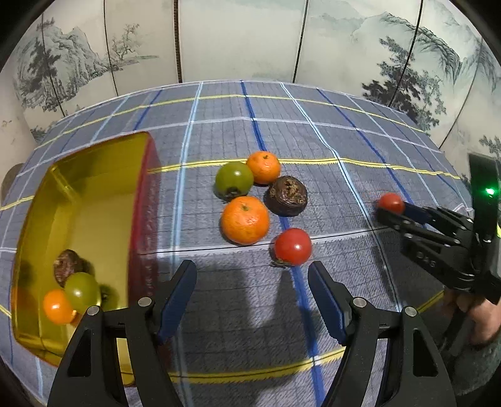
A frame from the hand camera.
Is the dark brown fruit near <288, 196> too wide to fit between the fingers when they open to 20 millimeters? (yes/no)
Answer: Yes
which way does the gold toffee tin near <94, 194> need to move to get to the dark brown fruit near <288, 196>? left or right?
Answer: right
To place the gold toffee tin near <94, 194> at the green fruit near <234, 180>, which direction across the image would it travel, left or right?
Answer: right
